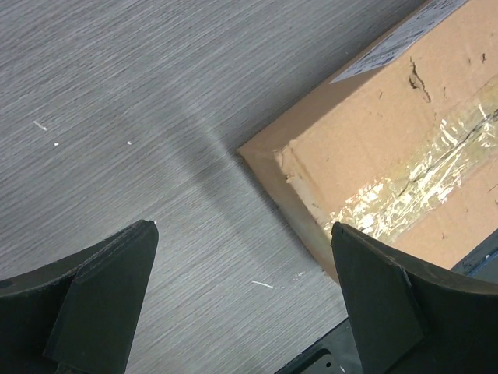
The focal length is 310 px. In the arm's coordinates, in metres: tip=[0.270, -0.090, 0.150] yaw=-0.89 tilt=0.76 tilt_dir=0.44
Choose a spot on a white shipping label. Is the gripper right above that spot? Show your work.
White shipping label: at (391, 48)
Spot straight below the gripper: (210, 186)
Gap right in the image ≈ 0.124 m
Gap up in the image ≈ 0.108 m
Image right, in the arm's axes = (cos(yaw), sin(yaw)) = (cos(-0.89), sin(-0.89)) = (0.629, -0.777)
Image up, in the arm's axes = (-sin(yaw), cos(yaw)) = (0.777, 0.629)
Move = gap right * image right + gap up * image up = 0.124 * (0.629, -0.777) + 0.108 * (0.777, 0.629) = (0.162, -0.028) m
Goal = tip + move = (0.270, -0.090) + (0.162, -0.028) = (0.432, -0.118) m
Distance to move = sqrt(0.162^2 + (-0.028)^2) = 0.164 m
Lined up (within 0.02 m)? 0.164 >= 0.02, so no
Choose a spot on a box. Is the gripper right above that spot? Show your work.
Box: at (386, 152)
Spot straight below the gripper: (210, 186)
Gap right in the image ≈ 0.107 m
Gap up in the image ≈ 0.035 m
Image right, in the arm's axes = (cos(yaw), sin(yaw)) = (cos(-0.89), sin(-0.89)) = (0.629, -0.777)
Image up, in the arm's axes = (-sin(yaw), cos(yaw)) = (0.777, 0.629)
Move = gap right * image right + gap up * image up = 0.107 * (0.629, -0.777) + 0.035 * (0.777, 0.629) = (0.094, -0.061) m
Goal = tip + move = (0.270, -0.090) + (0.094, -0.061) = (0.364, -0.151) m
Distance to move = sqrt(0.094^2 + (-0.061)^2) = 0.112 m
Lined up (within 0.02 m)? 0.112 >= 0.02, so no
